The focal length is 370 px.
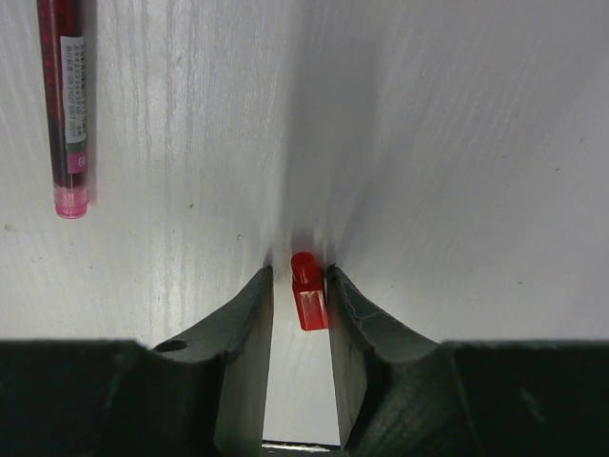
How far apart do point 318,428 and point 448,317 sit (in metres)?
0.117

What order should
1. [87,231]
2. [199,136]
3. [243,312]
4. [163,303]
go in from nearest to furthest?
[243,312], [199,136], [87,231], [163,303]

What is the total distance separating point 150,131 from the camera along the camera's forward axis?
0.116m

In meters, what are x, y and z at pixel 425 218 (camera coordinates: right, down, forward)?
(0.044, -0.004, 0.136)

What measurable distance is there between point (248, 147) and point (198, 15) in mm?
38

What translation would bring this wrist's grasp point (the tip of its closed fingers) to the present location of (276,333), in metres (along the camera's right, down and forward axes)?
(-0.011, 0.032, 0.023)

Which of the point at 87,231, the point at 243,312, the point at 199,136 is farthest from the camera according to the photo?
the point at 87,231

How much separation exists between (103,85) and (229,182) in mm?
46

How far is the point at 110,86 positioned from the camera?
0.108m

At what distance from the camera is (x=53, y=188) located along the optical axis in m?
0.122

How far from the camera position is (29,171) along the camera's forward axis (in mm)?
123

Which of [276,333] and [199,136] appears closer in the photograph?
[199,136]

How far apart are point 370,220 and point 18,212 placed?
127 mm

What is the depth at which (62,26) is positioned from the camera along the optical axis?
3.62 inches

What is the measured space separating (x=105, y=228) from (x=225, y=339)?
86 mm

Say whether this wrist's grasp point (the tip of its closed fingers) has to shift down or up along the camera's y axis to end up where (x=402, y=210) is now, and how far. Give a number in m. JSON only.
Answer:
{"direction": "up", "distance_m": 0.024}

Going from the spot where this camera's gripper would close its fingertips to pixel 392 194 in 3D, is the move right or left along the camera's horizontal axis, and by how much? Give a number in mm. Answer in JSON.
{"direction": "right", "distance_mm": 33}

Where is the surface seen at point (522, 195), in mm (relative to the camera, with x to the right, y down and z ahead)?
(77, -12, 130)

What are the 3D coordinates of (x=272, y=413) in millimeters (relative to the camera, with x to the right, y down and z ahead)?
(-19, 107, 216)

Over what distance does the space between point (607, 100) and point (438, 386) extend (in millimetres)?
121

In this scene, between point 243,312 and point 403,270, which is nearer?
point 243,312

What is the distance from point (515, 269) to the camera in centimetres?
15.1

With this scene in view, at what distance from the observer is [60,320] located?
0.546 feet

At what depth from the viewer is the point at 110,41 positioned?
101 millimetres

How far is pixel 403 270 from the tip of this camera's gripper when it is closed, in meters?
0.042

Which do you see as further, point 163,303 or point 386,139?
point 163,303

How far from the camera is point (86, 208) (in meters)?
0.127
